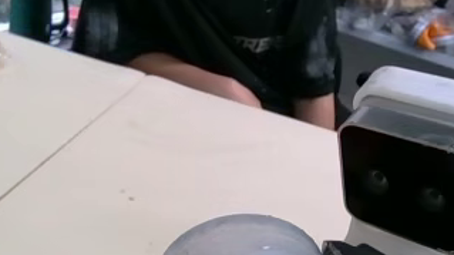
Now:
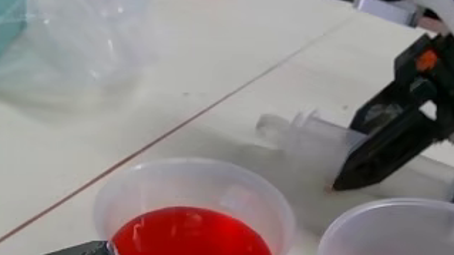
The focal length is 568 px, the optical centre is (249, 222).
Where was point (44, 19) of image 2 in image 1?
out of view
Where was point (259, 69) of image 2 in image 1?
[33, 161]
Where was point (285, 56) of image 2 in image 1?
[62, 141]
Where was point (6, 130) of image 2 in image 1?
out of view
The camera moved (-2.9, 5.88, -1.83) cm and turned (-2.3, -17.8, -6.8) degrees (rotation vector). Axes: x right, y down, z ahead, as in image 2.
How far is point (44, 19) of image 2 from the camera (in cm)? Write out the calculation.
Match in image 1: out of view, so can't triangulate
Estimated depth ≈ 45.4 cm
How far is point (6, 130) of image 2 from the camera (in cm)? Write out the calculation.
Match in image 1: out of view, so can't triangulate
Estimated depth ≈ 37.9 cm
